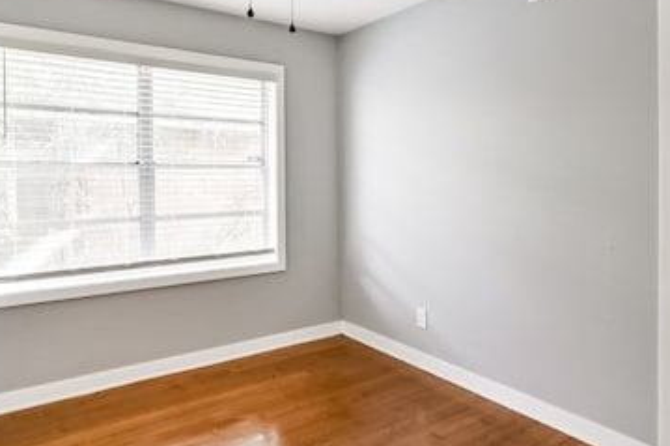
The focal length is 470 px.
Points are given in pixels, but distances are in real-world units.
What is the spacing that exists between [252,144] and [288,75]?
24.5 inches

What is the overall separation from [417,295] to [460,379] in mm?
573

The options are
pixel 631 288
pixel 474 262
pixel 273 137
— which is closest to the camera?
pixel 631 288

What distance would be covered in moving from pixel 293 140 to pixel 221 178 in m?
0.68

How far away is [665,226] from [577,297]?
0.55 meters

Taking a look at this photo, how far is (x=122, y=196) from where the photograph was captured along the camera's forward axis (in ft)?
9.68

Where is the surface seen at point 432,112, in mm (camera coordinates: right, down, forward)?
(645, -771, 3162)

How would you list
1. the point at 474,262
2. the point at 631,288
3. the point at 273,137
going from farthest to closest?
the point at 273,137
the point at 474,262
the point at 631,288

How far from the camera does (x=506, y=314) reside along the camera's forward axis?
2.86 metres

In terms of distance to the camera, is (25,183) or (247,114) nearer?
(25,183)

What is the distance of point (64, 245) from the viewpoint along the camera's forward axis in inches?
109

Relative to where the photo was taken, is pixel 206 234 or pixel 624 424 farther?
pixel 206 234

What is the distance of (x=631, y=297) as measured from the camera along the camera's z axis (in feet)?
7.62

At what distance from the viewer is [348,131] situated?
3844mm

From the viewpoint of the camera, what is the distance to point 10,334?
8.59 ft

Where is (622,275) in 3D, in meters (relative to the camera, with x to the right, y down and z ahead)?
(1.33, 0.22, 2.34)

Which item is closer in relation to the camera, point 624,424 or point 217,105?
point 624,424

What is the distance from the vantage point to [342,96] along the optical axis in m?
3.85

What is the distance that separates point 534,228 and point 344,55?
209cm

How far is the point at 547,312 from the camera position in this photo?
8.71 feet

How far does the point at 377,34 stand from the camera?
3484mm

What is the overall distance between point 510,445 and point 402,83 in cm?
228

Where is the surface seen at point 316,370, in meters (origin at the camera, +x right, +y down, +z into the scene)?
(-0.15, 0.96, 3.32)
